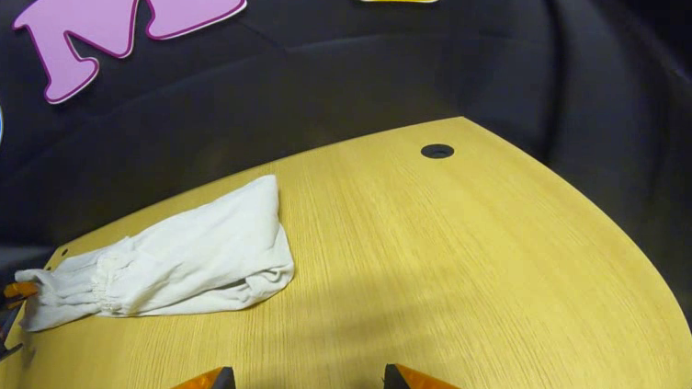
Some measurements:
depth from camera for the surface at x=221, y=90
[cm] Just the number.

43

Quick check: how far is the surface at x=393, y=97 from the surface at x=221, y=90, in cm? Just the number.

30

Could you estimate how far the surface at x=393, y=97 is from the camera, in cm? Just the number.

53

